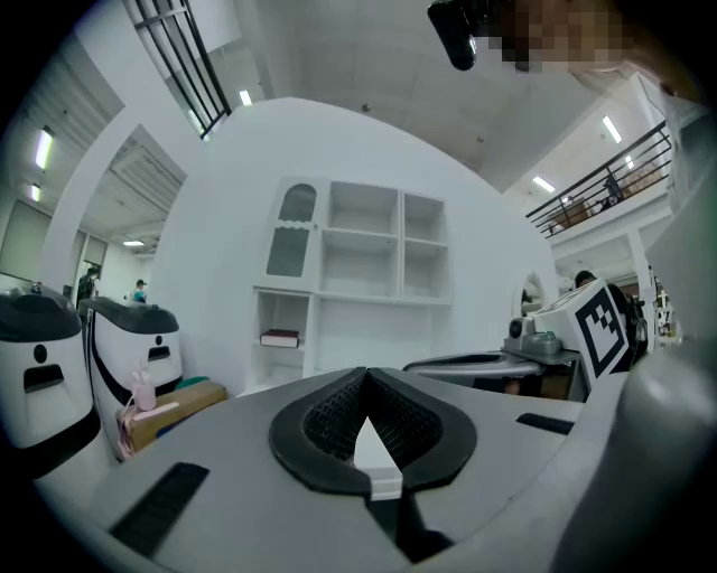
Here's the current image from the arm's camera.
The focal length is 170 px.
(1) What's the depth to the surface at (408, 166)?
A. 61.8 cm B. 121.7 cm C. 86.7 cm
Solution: B
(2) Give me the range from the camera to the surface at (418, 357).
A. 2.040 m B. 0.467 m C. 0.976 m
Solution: C
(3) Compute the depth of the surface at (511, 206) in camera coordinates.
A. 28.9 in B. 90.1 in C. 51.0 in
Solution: C
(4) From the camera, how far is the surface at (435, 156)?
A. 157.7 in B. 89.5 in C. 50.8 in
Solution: C
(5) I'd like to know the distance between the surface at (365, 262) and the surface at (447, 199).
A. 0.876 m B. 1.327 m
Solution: A
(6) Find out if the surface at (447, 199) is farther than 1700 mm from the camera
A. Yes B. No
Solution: B
